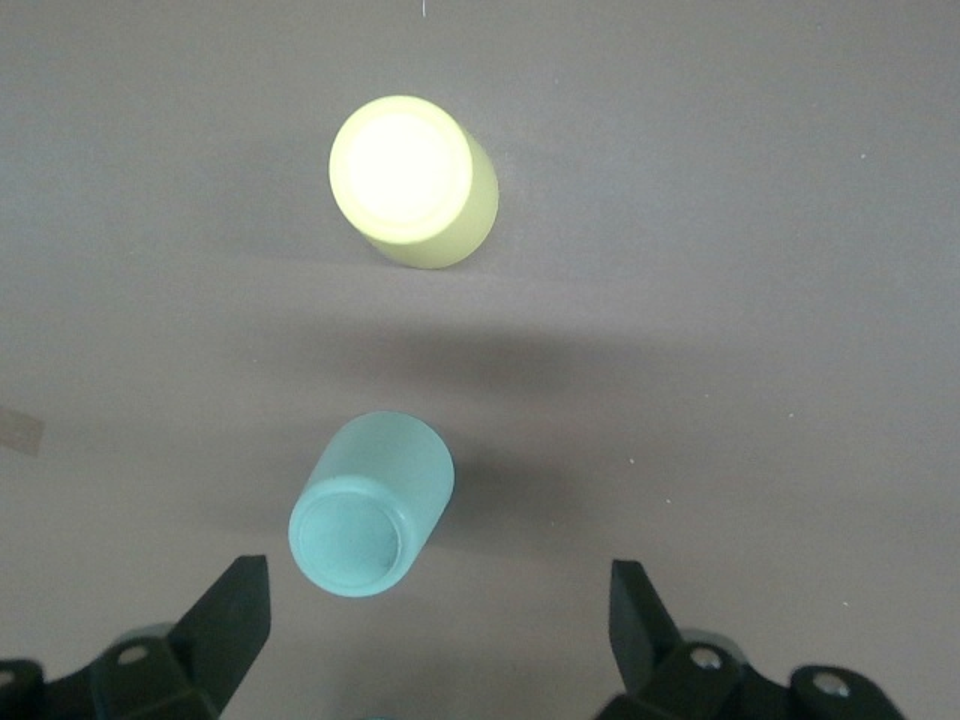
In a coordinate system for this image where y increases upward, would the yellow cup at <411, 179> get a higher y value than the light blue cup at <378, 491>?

Yes

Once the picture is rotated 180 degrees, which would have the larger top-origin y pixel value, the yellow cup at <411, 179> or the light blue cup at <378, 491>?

The yellow cup

